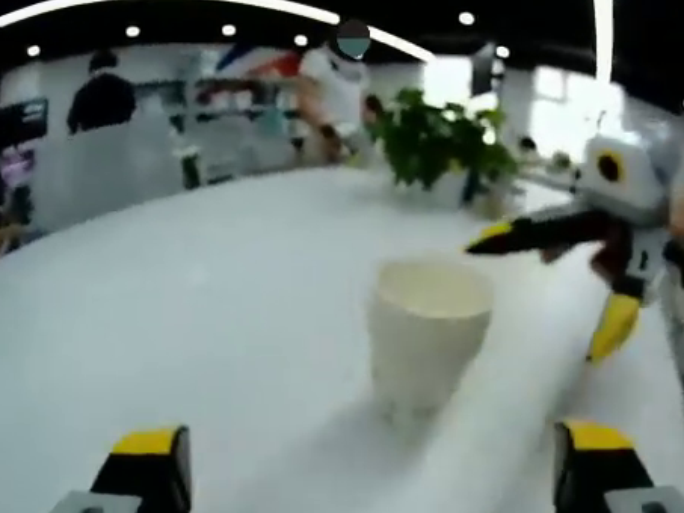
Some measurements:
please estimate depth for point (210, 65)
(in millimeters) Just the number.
4308
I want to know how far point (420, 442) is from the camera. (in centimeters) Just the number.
19.3
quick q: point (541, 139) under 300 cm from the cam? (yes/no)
No
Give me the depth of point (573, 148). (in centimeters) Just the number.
397.5
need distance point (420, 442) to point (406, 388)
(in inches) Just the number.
2.5
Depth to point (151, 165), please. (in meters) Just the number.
0.841
